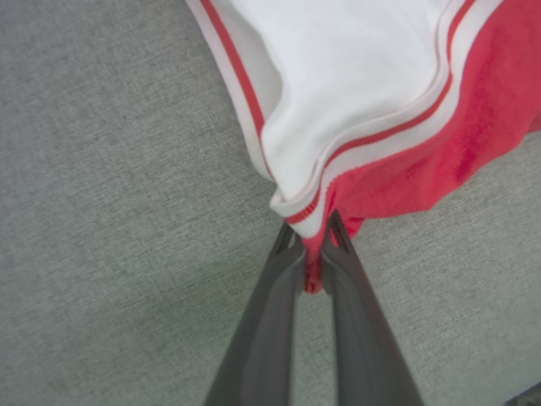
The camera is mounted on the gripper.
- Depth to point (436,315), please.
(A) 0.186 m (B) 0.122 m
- (B)
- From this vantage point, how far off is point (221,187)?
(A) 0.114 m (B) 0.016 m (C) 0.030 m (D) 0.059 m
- (A)
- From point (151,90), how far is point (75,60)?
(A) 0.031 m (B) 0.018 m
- (A)
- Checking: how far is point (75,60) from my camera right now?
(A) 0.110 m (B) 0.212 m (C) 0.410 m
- (A)
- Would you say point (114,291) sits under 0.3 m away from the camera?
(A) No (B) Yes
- (B)
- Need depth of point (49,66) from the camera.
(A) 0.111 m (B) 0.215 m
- (A)
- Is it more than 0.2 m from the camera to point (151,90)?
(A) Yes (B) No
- (B)
